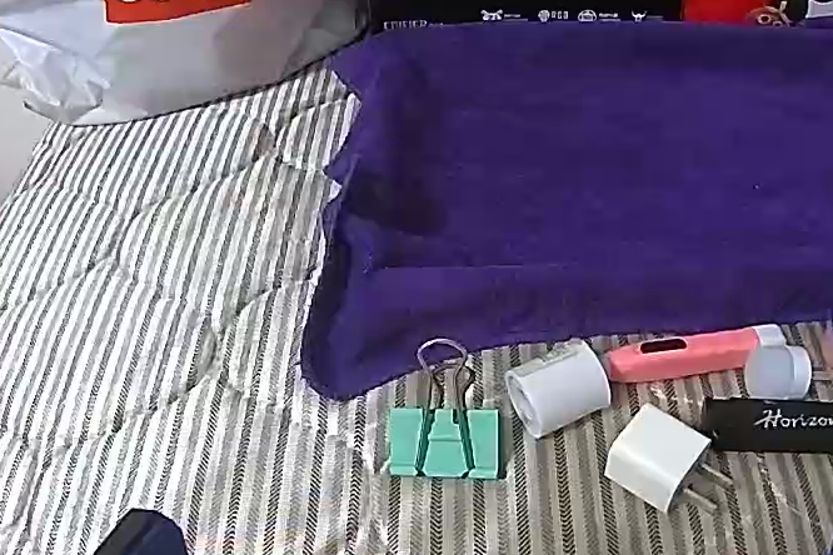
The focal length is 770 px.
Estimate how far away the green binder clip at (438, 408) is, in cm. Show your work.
True size ≈ 3.5 cm
Opposite edges: (393, 408), (487, 408)
Size in pixels = 487 − 393 = 94 px
Depth = focal length × true size ÷ size in pixels = 770 × 3.5 ÷ 94 = 28.7 cm
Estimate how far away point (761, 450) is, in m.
0.286
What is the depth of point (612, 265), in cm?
30.6
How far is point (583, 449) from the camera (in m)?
0.291
